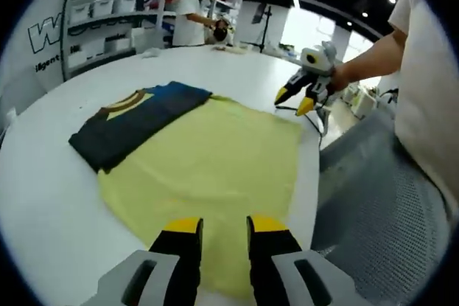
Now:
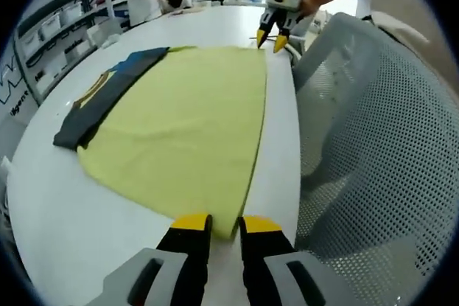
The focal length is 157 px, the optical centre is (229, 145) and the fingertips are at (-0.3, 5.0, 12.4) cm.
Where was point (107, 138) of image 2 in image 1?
[133, 174]
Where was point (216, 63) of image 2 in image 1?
[254, 131]
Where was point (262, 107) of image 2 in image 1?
[288, 198]
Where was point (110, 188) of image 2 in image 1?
[127, 226]
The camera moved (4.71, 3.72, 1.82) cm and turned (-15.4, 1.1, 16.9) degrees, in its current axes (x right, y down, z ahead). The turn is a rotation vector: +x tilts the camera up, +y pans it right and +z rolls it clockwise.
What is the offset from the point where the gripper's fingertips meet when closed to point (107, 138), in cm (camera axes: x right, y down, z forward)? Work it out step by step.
In image 1: (133, 174)
Lens distortion: too large to triangulate
Estimated depth: about 17.2 cm
Right of the camera: about -17.2 cm
Down from the camera: about -1.1 cm
From the fingertips = (right, down, depth) - fingertips = (-17.2, -1.1, 17.2) - (-0.3, 5.0, 12.4) = (-16.9, -6.1, 4.8) cm
Between the fingers? no
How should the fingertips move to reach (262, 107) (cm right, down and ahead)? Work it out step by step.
In image 1: (288, 198)
Lens distortion: too large to triangulate
Estimated depth: about 20.1 cm
Right of the camera: about 4.4 cm
Down from the camera: about -5.1 cm
From the fingertips = (right, down, depth) - fingertips = (4.4, -5.1, 20.1) - (-0.3, 5.0, 12.4) = (4.7, -10.1, 7.7) cm
Between the fingers? no
